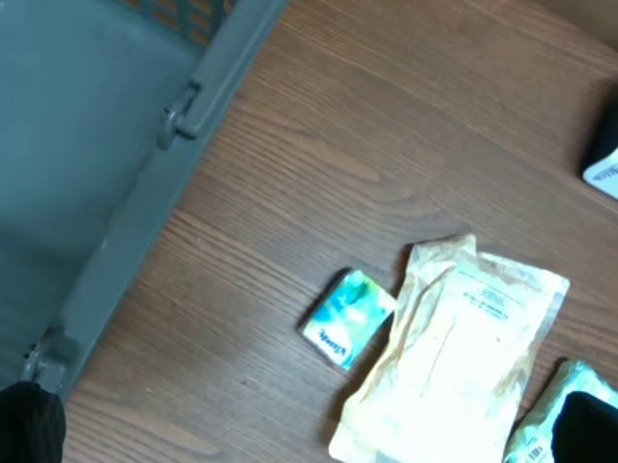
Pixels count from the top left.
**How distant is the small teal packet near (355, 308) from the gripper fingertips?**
Roughly 349 mm

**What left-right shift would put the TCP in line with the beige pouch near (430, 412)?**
108 mm to the right

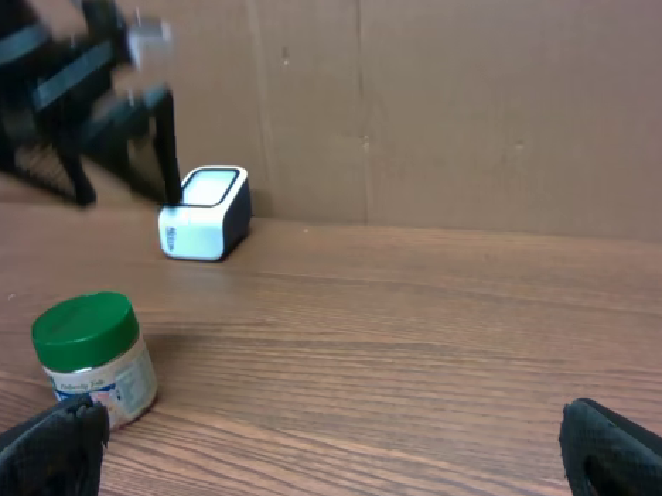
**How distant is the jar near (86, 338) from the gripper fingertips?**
Roughly 263 mm

